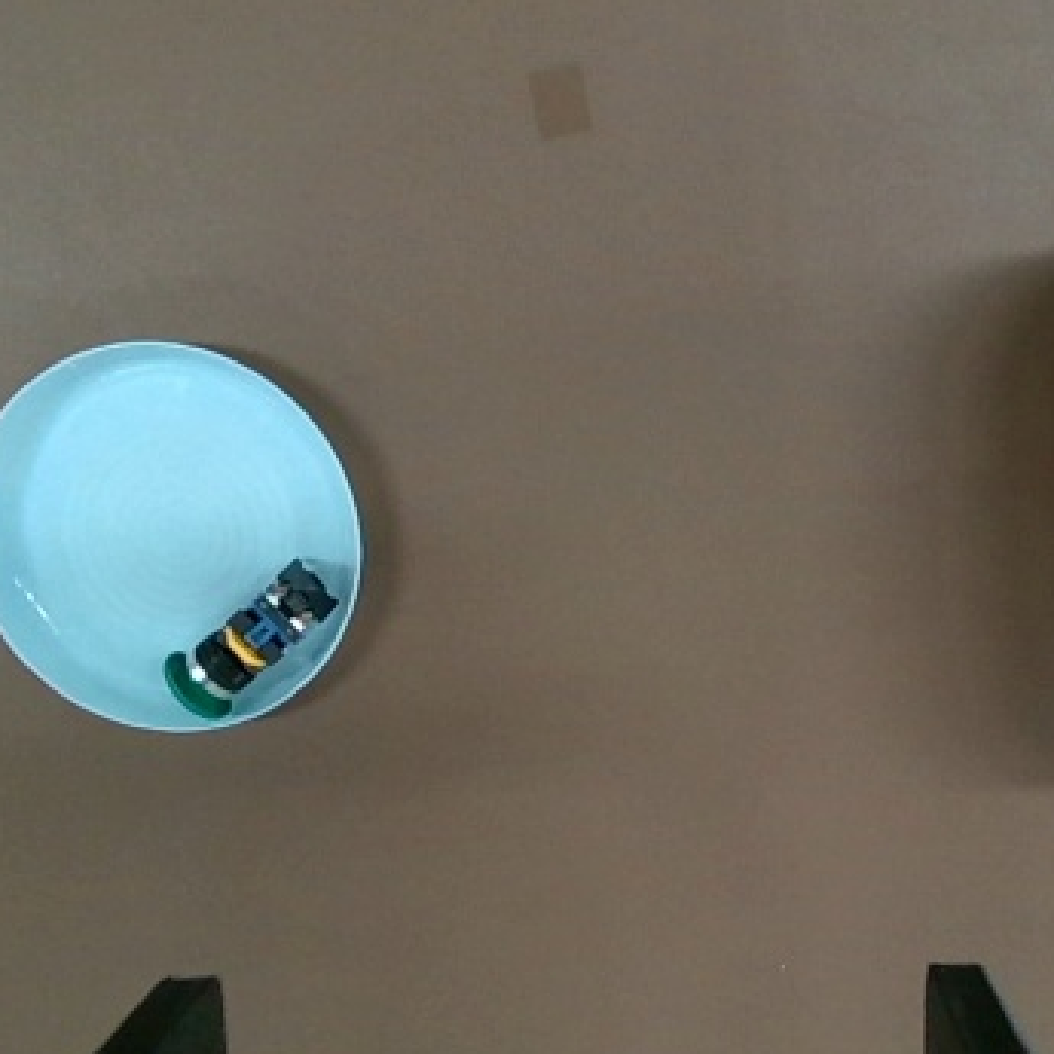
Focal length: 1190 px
Prompt: Not the length, the width: how wide is the light blue plate (m)? Round it. Answer in a sentence.
Response: I'd put it at 0.19 meters.

